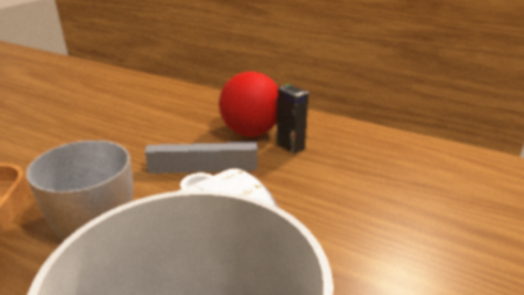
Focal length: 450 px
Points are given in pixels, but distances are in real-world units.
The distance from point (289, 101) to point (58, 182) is 21.2 centimetres.
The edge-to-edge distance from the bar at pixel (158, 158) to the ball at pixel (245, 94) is 3.0 centimetres.
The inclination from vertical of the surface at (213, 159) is 0°.
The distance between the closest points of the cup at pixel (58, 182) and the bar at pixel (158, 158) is 4.2 centimetres.
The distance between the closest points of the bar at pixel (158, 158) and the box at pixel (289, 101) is 3.9 centimetres.
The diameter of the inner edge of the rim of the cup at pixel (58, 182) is 6.8 centimetres.
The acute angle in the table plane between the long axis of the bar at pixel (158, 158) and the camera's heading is 87°.
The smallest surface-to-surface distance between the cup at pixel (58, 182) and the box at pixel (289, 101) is 15.9 centimetres.
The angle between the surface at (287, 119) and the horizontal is 90°.
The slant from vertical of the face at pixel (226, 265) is 1°.
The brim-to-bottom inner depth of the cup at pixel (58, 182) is 5.0 centimetres.
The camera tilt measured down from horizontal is 30°.
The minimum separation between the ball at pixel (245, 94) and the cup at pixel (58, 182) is 12.5 centimetres.
